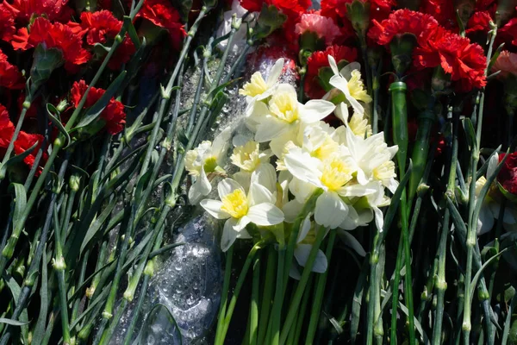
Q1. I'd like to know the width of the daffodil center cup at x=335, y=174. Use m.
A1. 0.025 m

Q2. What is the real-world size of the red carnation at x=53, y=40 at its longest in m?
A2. 0.068 m

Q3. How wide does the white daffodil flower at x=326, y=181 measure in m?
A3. 0.069 m

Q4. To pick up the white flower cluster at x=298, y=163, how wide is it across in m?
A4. 0.182 m

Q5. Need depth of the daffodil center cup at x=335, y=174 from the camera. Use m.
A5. 0.761 m

